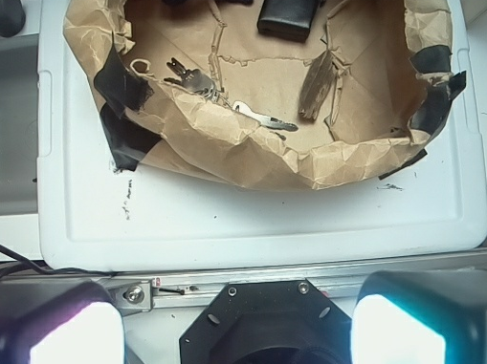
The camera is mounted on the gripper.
(1) Which way, up or down in the image, would the black box @ (290, 10) have to slide to end up at the wood chip?
Solution: down
(2) At a 2 in opening, is the wood chip too wide for the gripper fingers?
Solution: no
